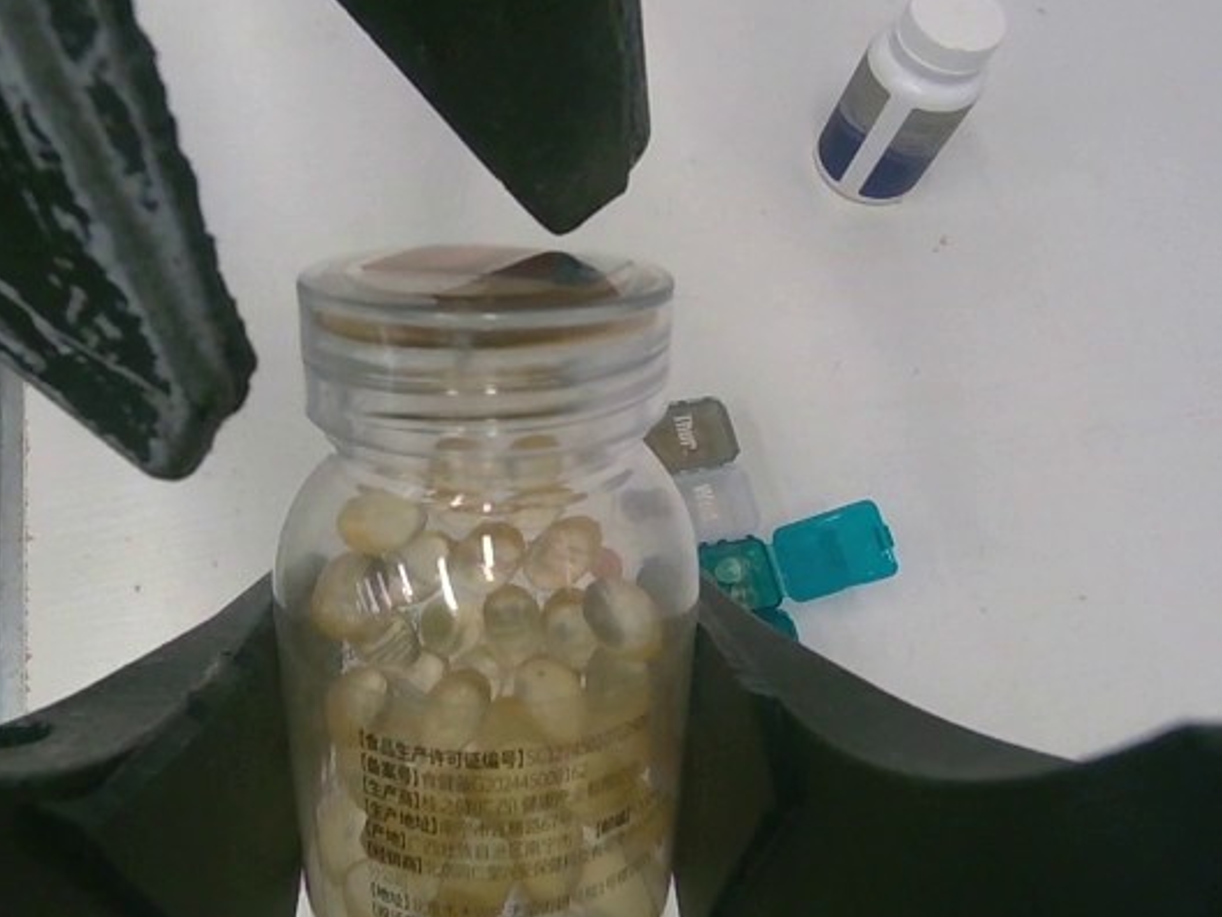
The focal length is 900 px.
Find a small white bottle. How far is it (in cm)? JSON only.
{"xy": [903, 89], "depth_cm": 36.6}
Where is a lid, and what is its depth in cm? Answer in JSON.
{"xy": [484, 329], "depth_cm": 8.0}
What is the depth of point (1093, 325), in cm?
40.5
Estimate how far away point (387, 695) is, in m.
0.090
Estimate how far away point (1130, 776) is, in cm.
4.0
